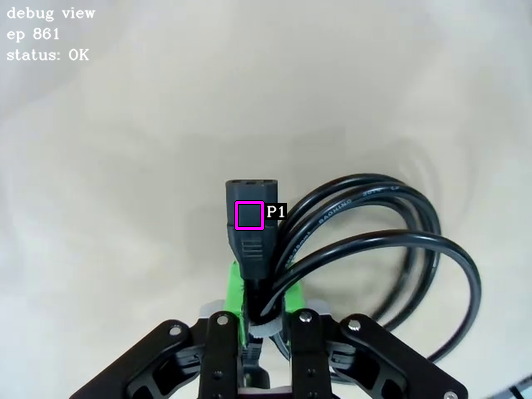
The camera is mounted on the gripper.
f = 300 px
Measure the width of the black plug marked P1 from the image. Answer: 2.1 cm.
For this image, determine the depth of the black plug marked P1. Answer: 12.4 cm.
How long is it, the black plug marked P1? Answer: 4.4 cm.
